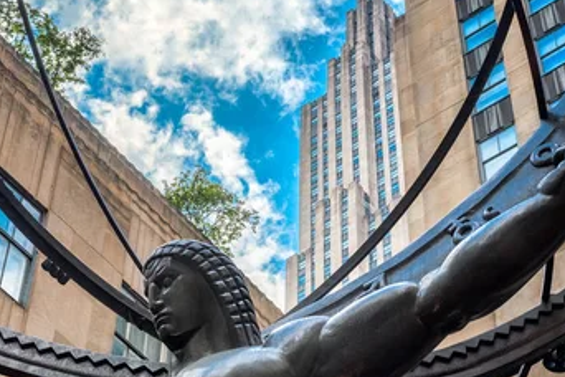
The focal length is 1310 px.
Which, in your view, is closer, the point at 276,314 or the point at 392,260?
the point at 392,260

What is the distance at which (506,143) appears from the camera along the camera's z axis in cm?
2337

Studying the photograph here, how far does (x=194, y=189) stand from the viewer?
83.3ft

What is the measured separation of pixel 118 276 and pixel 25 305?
2297 millimetres

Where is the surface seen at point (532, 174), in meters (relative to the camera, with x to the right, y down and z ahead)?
(0.96, -0.05, 5.06)

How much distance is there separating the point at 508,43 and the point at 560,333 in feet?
67.7

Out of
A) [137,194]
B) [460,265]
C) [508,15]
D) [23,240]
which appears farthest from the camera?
[137,194]

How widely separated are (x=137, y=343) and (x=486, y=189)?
1256cm

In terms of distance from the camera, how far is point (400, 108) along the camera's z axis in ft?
87.0

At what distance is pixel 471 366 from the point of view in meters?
5.30

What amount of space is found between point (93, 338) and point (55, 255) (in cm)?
1052

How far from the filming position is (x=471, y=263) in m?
4.25

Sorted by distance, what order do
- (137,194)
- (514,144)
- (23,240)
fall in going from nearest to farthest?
1. (23,240)
2. (137,194)
3. (514,144)

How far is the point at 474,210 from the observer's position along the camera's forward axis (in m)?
5.30

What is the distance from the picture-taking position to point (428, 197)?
22954 millimetres

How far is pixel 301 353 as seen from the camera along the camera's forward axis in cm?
442

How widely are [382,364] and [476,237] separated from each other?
0.52 meters

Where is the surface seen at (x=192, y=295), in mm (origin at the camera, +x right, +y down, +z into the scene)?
(-337, 399, 4876)

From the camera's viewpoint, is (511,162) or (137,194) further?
(137,194)

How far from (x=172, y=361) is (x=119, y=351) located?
12196 mm

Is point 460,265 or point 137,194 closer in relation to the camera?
point 460,265

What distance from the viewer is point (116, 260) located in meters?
17.8

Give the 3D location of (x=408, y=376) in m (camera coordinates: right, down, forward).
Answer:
(0.52, 0.78, 5.39)
